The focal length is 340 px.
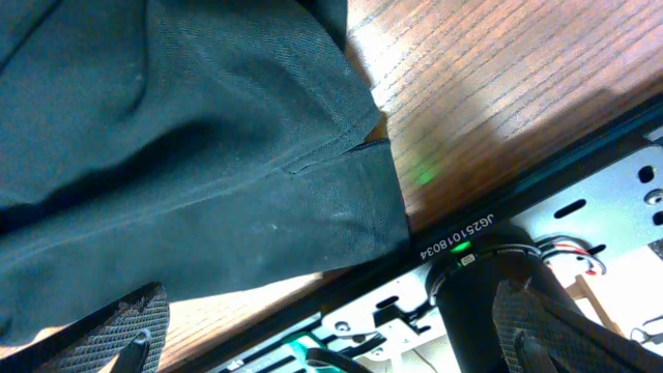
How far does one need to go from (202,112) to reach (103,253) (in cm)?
12.8

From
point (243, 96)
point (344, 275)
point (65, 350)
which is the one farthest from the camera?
point (344, 275)

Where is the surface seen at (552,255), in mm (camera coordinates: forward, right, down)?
(170, 114, 36)

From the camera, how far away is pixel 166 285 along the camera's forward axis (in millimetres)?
221

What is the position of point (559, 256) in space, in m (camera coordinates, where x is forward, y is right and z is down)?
(0.172, 0.120, 0.037)

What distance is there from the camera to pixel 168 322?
0.318 feet

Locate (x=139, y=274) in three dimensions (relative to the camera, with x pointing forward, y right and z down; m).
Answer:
(0.217, -0.123, 0.058)

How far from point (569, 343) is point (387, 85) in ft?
0.410

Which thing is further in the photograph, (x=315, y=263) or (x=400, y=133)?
(x=315, y=263)

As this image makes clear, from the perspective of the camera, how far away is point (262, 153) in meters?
0.136

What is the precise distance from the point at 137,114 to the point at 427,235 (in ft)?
0.547

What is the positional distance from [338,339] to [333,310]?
0.041m

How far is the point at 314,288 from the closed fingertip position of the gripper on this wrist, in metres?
0.149

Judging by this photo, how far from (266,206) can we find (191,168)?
5.8 cm

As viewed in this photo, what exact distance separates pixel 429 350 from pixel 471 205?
0.126 metres

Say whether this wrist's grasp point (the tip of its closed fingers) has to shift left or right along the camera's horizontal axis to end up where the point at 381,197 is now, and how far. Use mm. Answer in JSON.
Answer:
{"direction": "right", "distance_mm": 31}

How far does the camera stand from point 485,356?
5.88 inches

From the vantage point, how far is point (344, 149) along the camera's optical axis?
0.494 feet

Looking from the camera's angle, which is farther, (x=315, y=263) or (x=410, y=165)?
(x=315, y=263)

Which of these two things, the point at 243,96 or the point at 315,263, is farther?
the point at 315,263

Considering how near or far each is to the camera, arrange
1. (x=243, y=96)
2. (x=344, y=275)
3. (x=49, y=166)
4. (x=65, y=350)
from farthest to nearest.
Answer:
(x=344, y=275) → (x=49, y=166) → (x=243, y=96) → (x=65, y=350)

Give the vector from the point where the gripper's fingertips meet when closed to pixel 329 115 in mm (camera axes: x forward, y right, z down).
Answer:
(42, 1, -63)

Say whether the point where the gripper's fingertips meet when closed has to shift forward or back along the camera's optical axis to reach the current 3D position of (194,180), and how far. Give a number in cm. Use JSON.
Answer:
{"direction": "forward", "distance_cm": 5.2}

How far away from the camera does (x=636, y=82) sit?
164 millimetres

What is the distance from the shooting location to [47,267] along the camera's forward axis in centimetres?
20.5

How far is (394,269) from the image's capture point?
20.3cm

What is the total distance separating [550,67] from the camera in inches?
6.25
